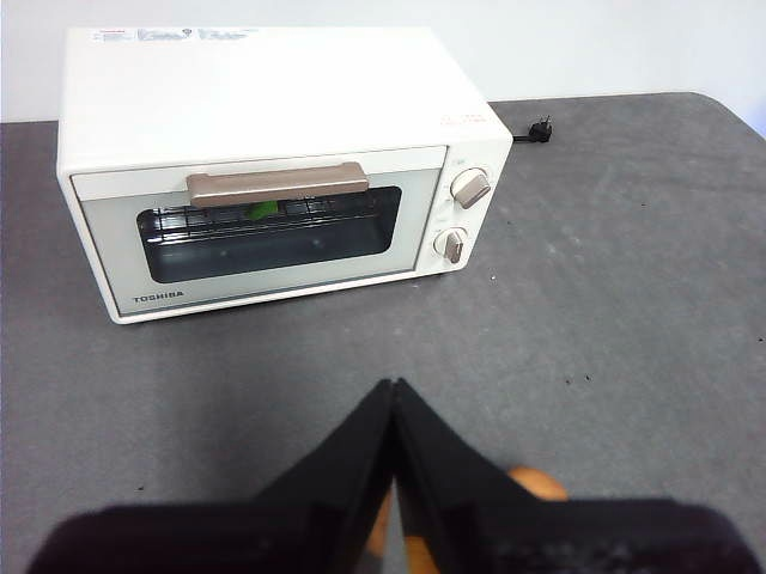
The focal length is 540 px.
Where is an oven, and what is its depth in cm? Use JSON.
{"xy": [263, 90], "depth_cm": 46.8}
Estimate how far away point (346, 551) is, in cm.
7.5
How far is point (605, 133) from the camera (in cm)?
91.7
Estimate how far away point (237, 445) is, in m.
0.475
